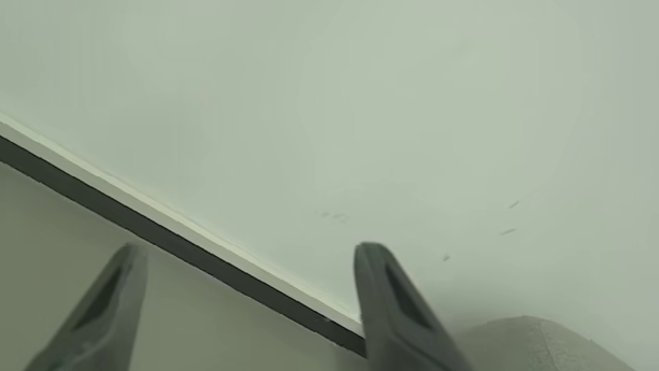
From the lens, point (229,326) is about 74 cm away.
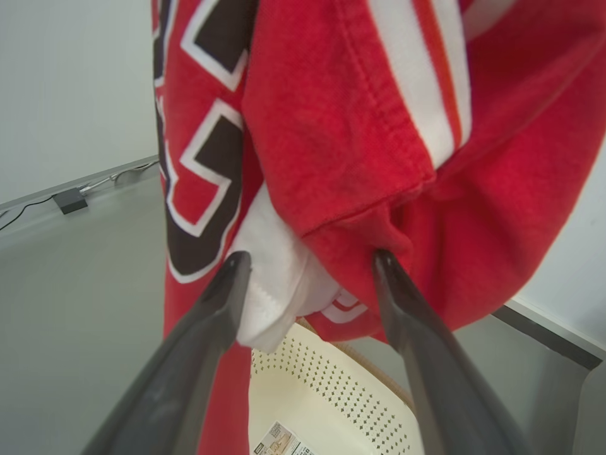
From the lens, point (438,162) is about 9 cm away.
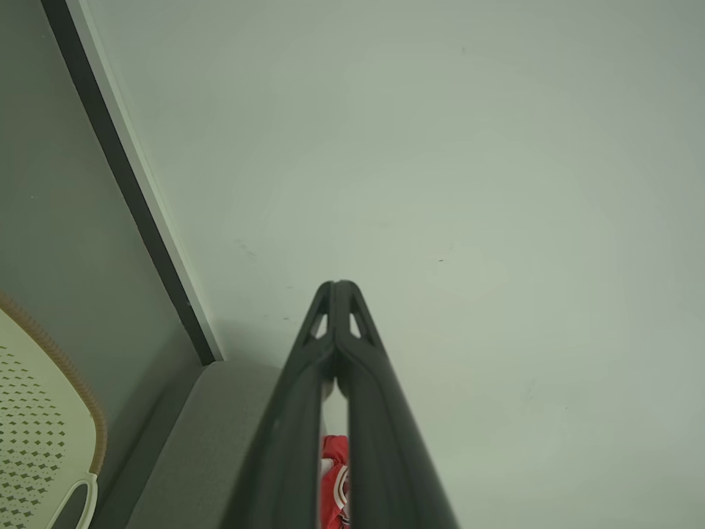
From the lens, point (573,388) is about 78 cm away.
